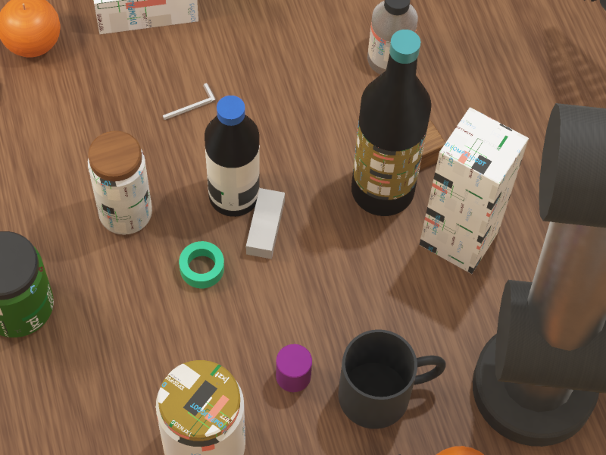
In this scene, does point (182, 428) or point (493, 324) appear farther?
point (493, 324)

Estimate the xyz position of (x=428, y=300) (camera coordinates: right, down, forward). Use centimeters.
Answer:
(14.4, 8.4, 160.7)

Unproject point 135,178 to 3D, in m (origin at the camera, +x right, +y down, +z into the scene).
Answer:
(-0.183, -0.053, 1.533)

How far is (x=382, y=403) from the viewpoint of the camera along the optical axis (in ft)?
4.81

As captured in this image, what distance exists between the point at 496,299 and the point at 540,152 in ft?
0.68

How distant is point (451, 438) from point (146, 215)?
16.92 inches

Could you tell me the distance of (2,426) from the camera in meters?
1.52

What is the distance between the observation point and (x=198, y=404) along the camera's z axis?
1.39 metres

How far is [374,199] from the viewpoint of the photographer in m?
1.62

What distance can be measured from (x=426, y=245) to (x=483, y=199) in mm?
167

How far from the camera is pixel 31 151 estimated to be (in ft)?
5.53

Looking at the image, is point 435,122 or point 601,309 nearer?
point 601,309

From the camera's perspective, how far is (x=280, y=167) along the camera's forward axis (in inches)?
66.25

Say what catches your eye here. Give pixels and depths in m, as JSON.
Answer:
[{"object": "block", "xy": [265, 223], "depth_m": 1.623}]

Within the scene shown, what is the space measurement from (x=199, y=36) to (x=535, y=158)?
0.45m

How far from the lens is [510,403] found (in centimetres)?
151.5

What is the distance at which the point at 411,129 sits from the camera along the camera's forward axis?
1491mm

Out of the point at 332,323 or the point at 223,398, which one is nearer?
the point at 223,398
